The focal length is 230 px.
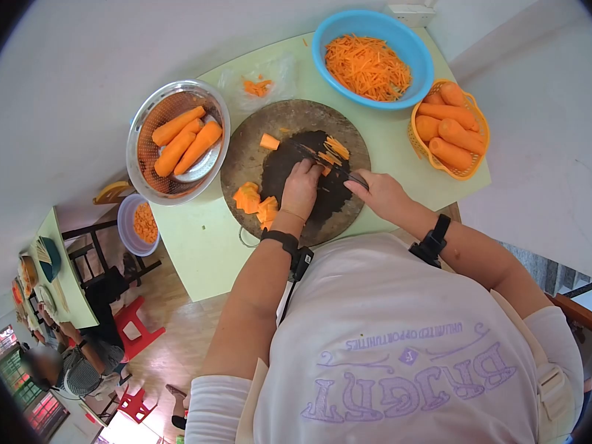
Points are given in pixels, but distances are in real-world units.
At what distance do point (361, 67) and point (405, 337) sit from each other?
0.49 m

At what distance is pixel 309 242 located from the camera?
1.695 ft

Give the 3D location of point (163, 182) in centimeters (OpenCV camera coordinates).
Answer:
(-34.6, -9.9, 51.1)

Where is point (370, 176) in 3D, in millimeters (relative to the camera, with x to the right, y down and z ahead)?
(133, -82, 386)

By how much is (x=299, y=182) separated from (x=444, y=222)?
271 mm

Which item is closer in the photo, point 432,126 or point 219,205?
point 432,126

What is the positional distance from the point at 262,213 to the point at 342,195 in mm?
181

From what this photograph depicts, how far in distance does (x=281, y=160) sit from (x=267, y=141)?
2.08 inches

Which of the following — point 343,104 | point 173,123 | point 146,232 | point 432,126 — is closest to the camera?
point 432,126

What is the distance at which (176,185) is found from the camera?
0.53 meters

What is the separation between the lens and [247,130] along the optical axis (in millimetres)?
482

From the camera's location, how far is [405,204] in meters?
0.36

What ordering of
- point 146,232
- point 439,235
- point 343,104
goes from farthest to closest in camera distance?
1. point 146,232
2. point 343,104
3. point 439,235

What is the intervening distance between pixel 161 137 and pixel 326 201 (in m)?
0.44

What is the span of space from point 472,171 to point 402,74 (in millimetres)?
301

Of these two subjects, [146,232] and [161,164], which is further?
[146,232]

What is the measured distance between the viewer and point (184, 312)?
4.451 feet

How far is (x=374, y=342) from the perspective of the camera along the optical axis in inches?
6.61

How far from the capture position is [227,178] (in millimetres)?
503

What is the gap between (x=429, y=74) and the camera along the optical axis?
1.252 ft

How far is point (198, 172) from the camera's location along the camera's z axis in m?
0.54

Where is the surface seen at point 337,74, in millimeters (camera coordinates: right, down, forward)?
(94, -342, 439)
